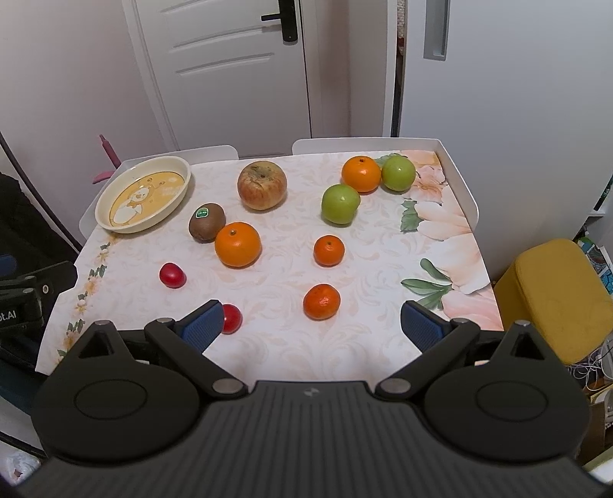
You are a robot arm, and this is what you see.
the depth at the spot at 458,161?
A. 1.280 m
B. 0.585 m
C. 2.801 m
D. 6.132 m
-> B.
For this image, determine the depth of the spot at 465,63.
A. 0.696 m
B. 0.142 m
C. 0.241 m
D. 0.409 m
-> D.
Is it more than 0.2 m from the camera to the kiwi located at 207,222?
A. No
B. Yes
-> B.
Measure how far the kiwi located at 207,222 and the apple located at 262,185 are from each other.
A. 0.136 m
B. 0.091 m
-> B.
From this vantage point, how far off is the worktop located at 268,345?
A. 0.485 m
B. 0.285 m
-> B.
